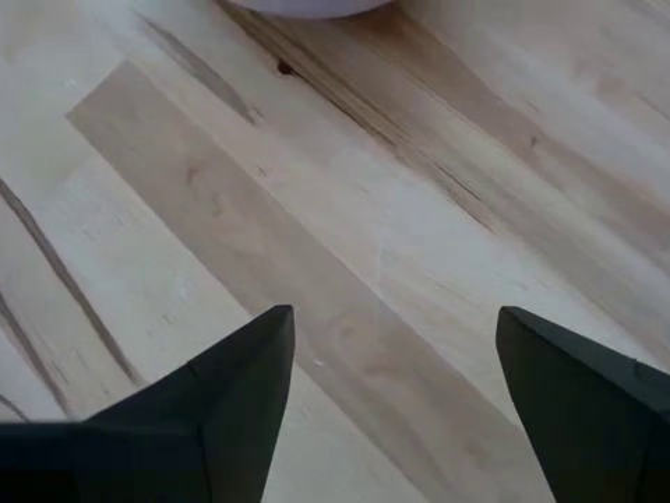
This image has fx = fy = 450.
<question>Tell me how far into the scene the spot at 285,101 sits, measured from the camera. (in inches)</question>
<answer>8.7 inches</answer>
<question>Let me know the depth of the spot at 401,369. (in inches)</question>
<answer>7.3 inches</answer>
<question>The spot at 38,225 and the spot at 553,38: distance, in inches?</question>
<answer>10.3 inches</answer>
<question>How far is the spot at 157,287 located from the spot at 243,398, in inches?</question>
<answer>6.1 inches</answer>
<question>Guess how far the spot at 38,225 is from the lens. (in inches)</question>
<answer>8.8 inches</answer>
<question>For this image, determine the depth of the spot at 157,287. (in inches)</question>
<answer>8.2 inches</answer>
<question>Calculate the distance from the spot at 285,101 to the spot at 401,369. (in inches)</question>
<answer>5.4 inches</answer>
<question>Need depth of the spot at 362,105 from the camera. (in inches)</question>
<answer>8.4 inches</answer>
